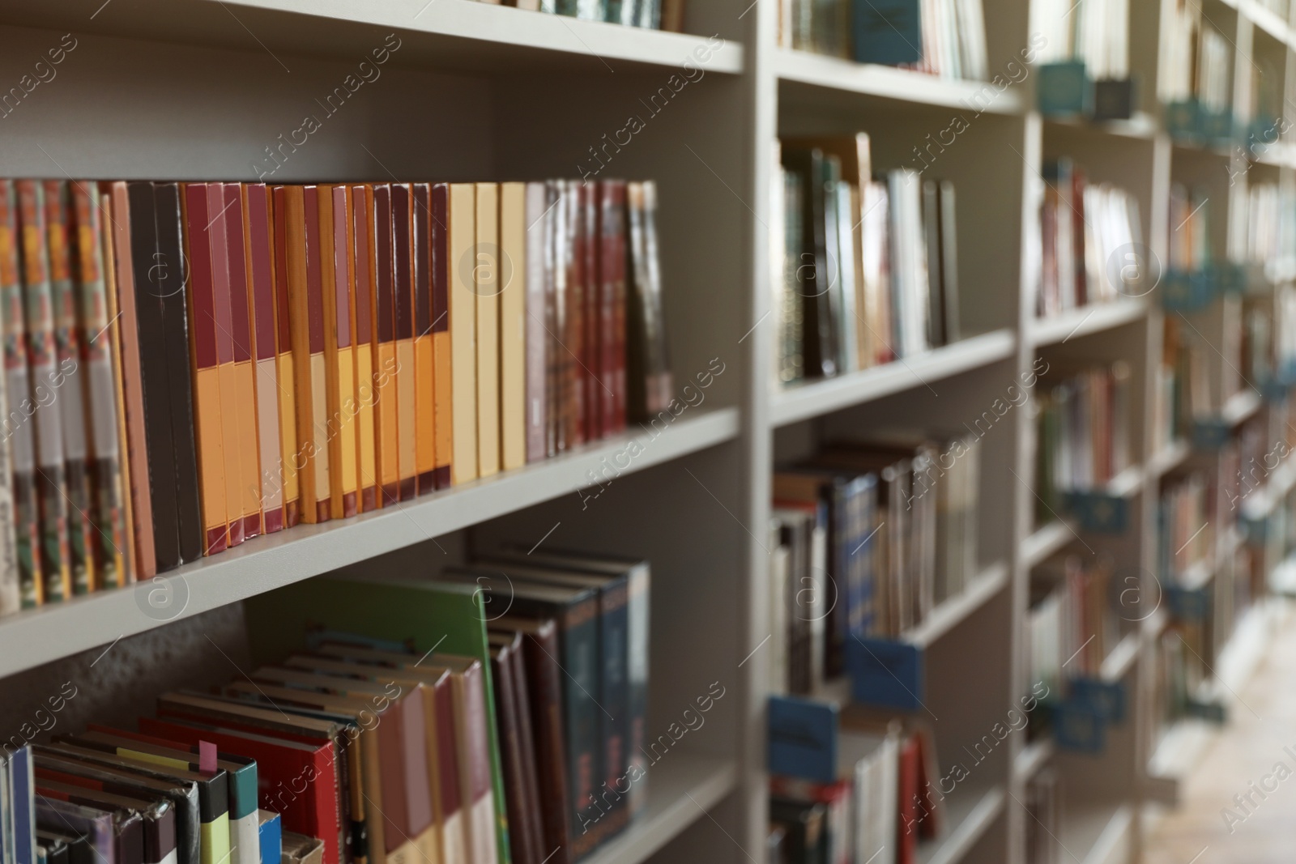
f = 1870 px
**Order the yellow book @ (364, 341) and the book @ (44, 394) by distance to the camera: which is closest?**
The book.

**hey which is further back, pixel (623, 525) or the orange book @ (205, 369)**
Pixel (623, 525).

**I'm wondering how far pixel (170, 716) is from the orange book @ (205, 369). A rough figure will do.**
27 cm.

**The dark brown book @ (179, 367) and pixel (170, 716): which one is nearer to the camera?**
The dark brown book @ (179, 367).

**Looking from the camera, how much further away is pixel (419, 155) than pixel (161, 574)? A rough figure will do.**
49 cm.

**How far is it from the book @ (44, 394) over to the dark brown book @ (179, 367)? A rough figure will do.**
8 cm.

